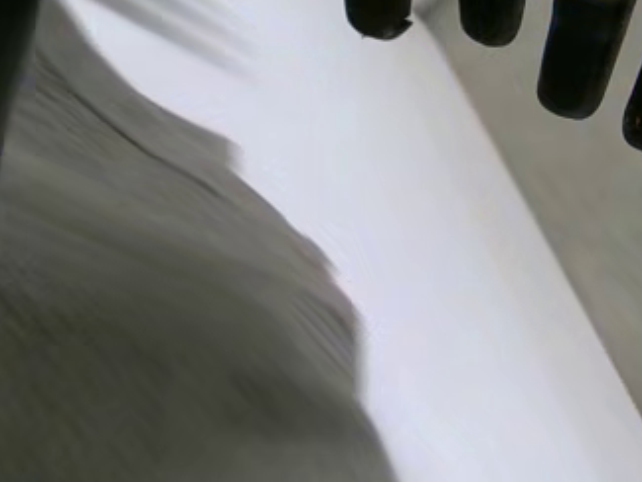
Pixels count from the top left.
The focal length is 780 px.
> For this image, determine the depth of the surface at 360,64. I need it in cm.
62.9
> How far is the surface at 510,105 from where the picture was taken (cm)?
81.3
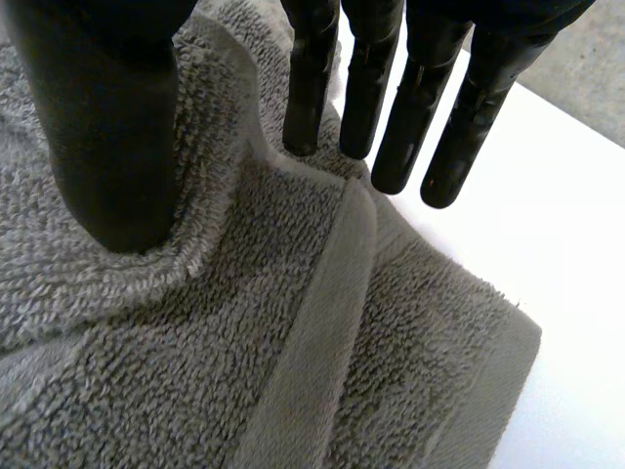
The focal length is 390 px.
> For this image, determine the depth of the surface at 550,83. I need it in cm.
46.5
> How far is the surface at 604,83 from where the picture was taken (cm)?
42.7
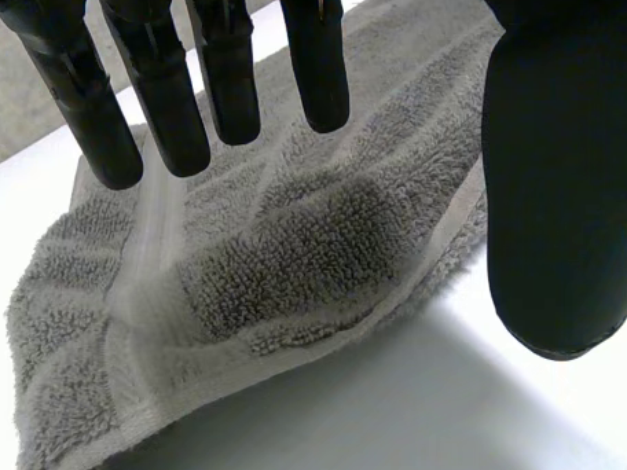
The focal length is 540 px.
> For this image, determine the depth of the surface at 409,463. I need it in cm.
15.4
> How far is the surface at 62,173 from where the picture was taken (cm)?
50.4
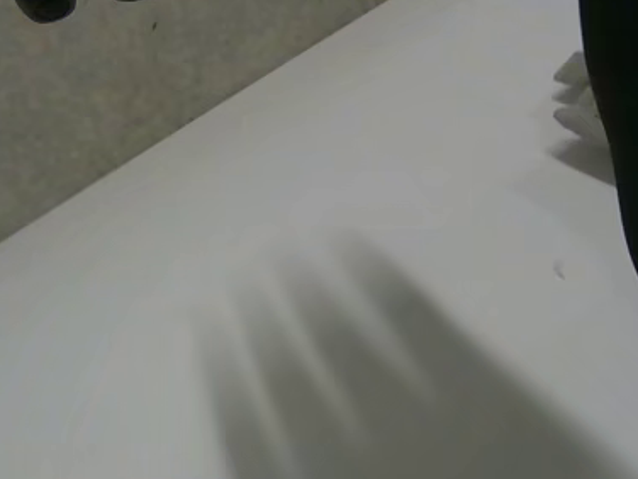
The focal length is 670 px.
> For this image, determine the depth of the surface at 114,9. I need it in cm.
63.5
> How far is the surface at 226,377 from where the picture was taken (cm)?
28.6
